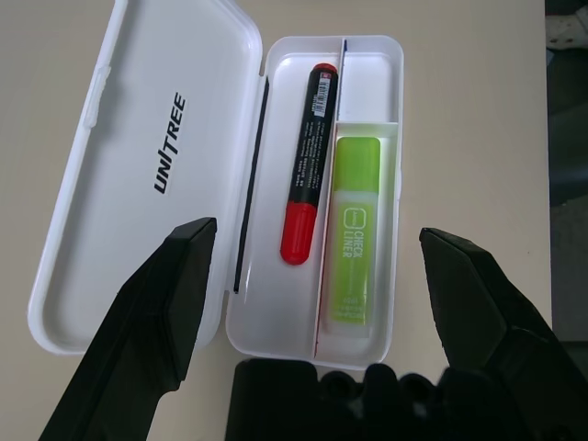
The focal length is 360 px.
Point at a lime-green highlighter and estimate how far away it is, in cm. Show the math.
Position in the image: (350, 266)
Opposite edges: (347, 336), (355, 137)
Size in the image = √((355 − 347)² + (336 − 137)²) = 199 px
Actual size ≈ 11.2 cm
Distance = focal length × actual size ÷ size in the image = 360 × 11.2 ÷ 199 = 20.3 cm
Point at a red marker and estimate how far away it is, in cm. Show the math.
Position in the image: (322, 92)
Opposite edges: (292, 264), (326, 64)
Size in the image = √((326 − 292)² + (264 − 64)²) = 203 px
Actual size ≈ 12.4 cm
Distance = focal length × actual size ÷ size in the image = 360 × 12.4 ÷ 203 = 22.0 cm
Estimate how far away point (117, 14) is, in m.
0.159
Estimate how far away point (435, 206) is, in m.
0.205
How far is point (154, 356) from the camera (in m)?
0.081
